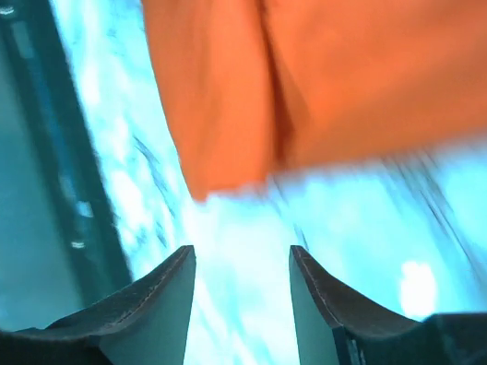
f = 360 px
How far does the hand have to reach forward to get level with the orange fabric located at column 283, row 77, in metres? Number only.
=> 0.084
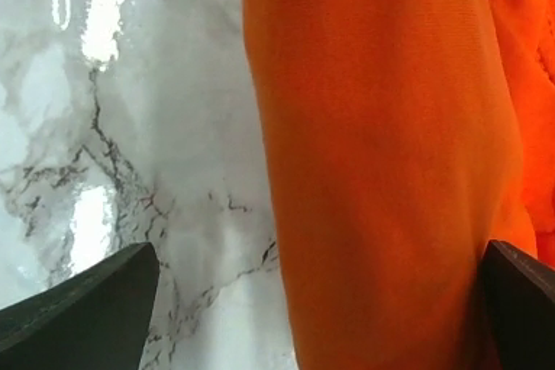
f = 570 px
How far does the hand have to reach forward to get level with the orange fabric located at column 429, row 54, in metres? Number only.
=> 0.010
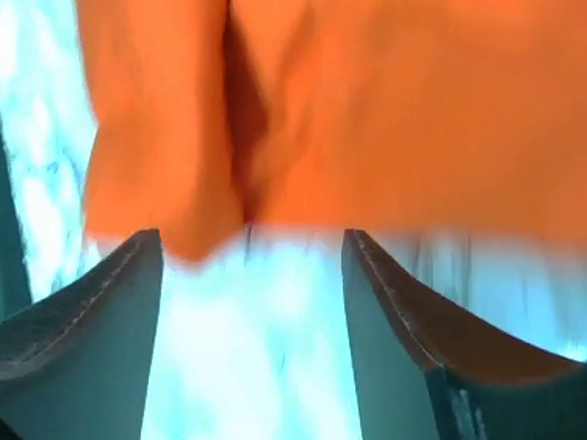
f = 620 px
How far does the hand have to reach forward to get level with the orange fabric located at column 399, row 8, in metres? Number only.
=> 0.063
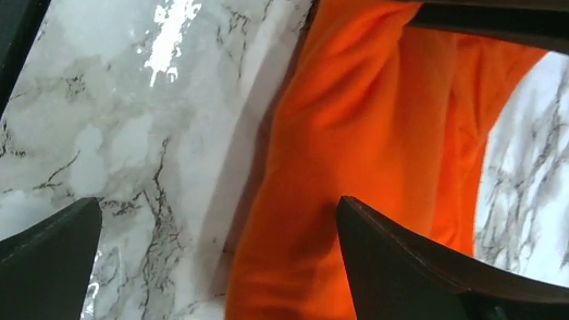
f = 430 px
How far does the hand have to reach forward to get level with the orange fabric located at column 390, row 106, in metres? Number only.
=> 0.044
